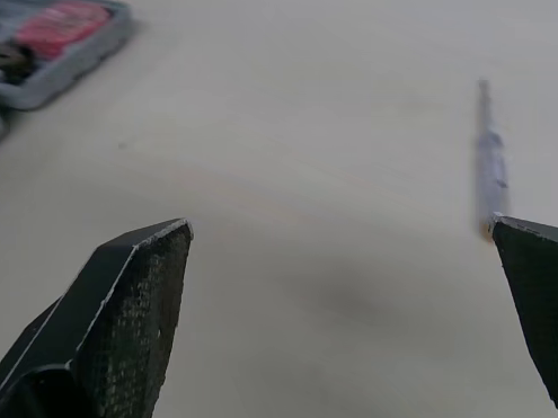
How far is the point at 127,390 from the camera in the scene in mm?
68

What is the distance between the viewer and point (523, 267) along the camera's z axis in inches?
3.38

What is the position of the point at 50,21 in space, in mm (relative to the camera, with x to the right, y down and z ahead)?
(-165, -135, 320)

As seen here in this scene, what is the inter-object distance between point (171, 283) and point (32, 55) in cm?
28.8

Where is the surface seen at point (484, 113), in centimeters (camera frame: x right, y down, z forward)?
(12.5, -5.9, 26.1)

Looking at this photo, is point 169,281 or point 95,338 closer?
point 95,338

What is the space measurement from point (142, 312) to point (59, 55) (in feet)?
0.959

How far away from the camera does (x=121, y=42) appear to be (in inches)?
13.07

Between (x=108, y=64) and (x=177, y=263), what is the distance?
26.6cm

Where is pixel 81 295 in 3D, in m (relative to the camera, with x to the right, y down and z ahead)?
(-0.028, 0.012, 0.065)

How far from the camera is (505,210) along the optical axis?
20.7 centimetres

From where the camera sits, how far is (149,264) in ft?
0.255

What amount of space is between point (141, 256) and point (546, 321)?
0.073 m

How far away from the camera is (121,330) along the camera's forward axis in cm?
6.7

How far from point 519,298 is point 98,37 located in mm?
317

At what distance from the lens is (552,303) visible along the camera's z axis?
75mm

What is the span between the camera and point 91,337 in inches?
2.37

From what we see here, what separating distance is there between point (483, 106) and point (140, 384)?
261 millimetres

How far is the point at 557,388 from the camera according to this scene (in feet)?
0.241
